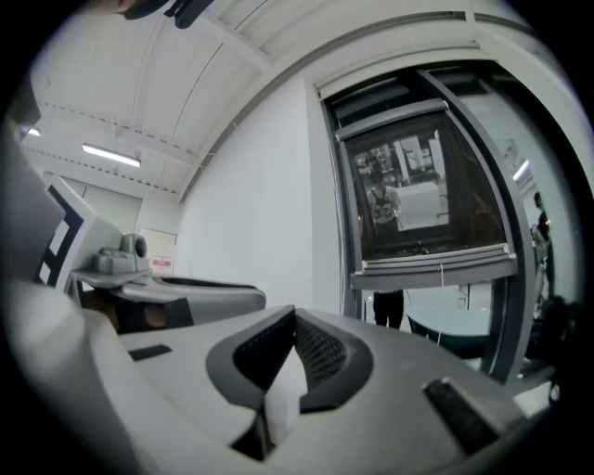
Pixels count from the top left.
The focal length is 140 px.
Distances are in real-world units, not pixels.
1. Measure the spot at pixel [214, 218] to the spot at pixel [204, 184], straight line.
roughly 97.8 cm
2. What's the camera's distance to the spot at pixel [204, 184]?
154.4 cm or so.
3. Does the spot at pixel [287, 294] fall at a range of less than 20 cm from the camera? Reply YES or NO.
NO
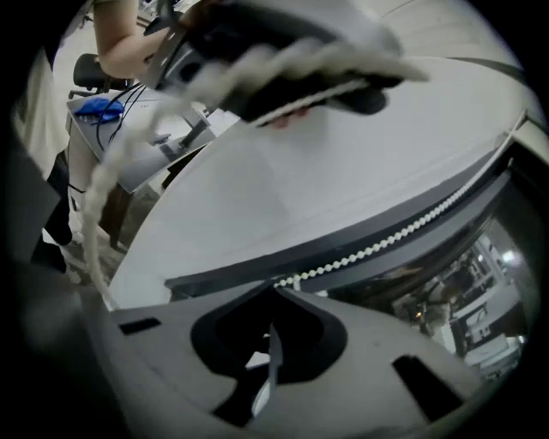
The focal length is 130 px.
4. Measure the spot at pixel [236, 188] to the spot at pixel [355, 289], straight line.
roughly 25.6 cm
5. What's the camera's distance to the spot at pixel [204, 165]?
14.1 cm or so.
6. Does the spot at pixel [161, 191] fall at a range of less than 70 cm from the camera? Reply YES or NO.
NO
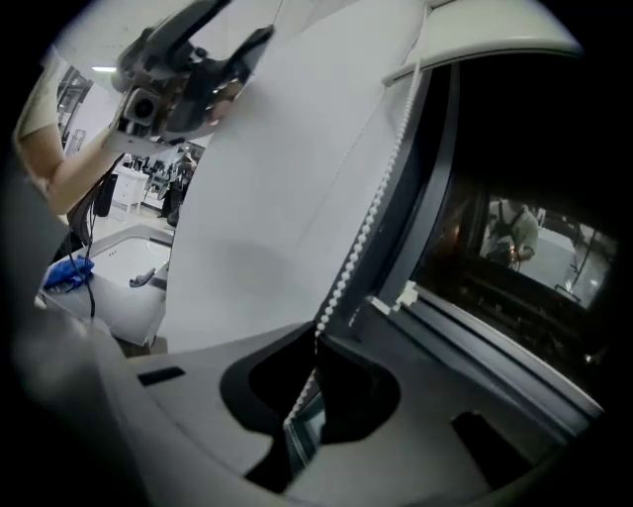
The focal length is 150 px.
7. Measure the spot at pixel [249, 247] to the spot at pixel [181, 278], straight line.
roughly 9.1 cm
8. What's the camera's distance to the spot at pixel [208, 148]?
10.8 cm or so.
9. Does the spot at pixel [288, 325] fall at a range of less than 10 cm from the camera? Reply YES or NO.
NO
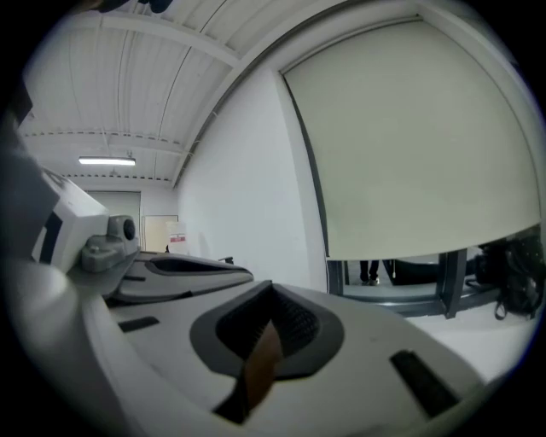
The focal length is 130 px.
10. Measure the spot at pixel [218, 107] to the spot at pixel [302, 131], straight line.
roughly 130.6 cm
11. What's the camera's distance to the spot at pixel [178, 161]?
234.2 cm or so.
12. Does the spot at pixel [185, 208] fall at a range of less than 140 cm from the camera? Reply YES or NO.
NO
